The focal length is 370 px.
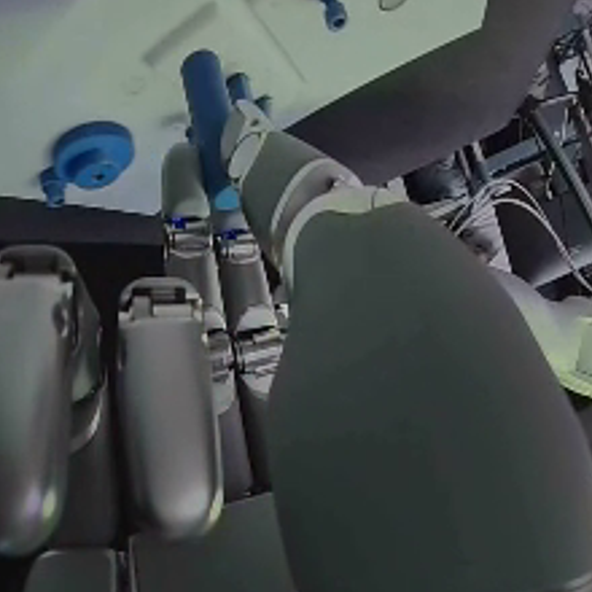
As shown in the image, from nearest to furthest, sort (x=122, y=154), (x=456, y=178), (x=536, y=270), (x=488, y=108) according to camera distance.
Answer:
1. (x=122, y=154)
2. (x=488, y=108)
3. (x=536, y=270)
4. (x=456, y=178)

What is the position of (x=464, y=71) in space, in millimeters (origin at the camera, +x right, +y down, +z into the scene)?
(185, -199, 346)

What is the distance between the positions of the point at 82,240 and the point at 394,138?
1.397 feet

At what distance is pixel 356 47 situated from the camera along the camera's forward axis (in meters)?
0.245

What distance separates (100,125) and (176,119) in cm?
5.8

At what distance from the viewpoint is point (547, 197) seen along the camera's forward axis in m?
1.237

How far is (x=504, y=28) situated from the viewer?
0.922 feet

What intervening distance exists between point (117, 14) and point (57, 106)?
7.1 cm

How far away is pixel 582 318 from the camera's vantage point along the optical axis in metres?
0.415

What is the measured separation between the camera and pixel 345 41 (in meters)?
0.233

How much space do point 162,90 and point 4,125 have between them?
0.106m

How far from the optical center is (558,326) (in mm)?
416

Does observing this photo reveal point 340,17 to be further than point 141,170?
No

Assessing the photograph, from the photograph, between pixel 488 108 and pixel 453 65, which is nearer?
pixel 453 65

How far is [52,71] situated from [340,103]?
0.252m

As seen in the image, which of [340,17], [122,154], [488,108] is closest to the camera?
[340,17]

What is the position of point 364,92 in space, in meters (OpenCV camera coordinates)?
(0.066, -0.157, 0.326)

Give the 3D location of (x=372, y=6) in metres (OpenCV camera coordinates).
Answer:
(0.049, -0.152, 0.205)

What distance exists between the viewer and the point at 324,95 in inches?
11.78

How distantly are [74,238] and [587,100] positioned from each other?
0.949 meters

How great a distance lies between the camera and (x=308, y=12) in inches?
7.67

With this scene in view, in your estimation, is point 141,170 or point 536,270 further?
point 536,270

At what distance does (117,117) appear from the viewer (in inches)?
8.80
